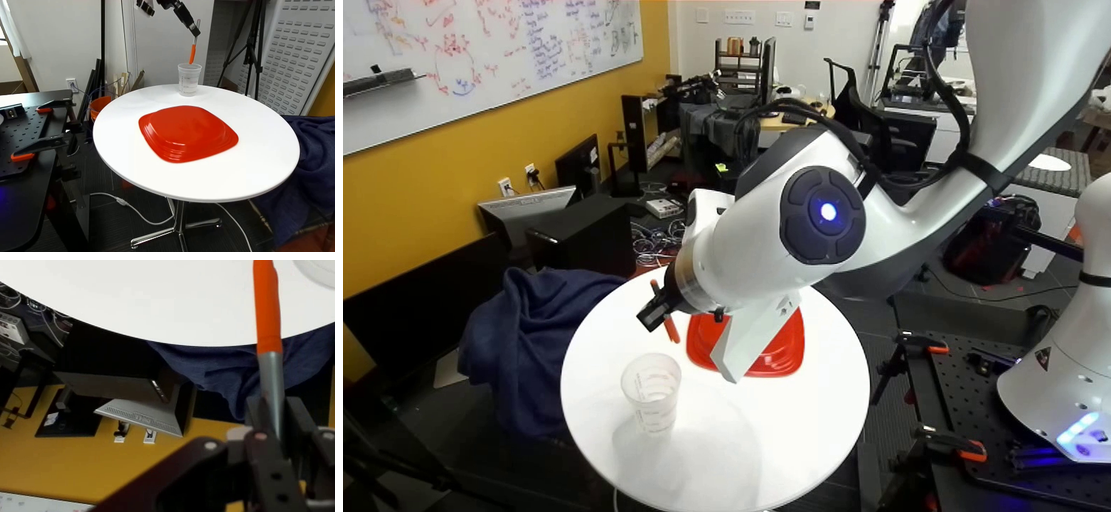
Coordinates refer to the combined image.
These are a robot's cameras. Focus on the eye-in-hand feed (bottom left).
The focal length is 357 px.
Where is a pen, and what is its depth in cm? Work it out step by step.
Position in the image: (267, 302)
Endpoints: (256, 346), (281, 345)
Size in the image = √((281 - 256)² + (346 - 345)²) = 25 px
Physical size ≈ 1.1 cm
Depth = focal length · physical size / size in the image = 357 · 1.1 / 25 = 15.7 cm
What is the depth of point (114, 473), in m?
1.89
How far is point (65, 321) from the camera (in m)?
1.98
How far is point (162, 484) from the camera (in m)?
0.10
